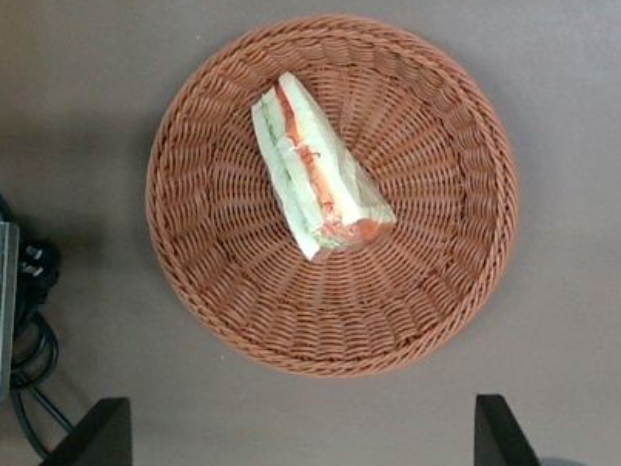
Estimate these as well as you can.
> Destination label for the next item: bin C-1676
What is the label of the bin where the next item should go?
C-1676
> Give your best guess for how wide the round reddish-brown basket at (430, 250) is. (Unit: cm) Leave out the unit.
28.9
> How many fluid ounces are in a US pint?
There are 16 US fluid ounces in a US pint.
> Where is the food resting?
In the round woven basket.
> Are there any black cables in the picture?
Yes, there are black cables at the left side.
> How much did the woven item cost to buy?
I can't tell its price from a photo.
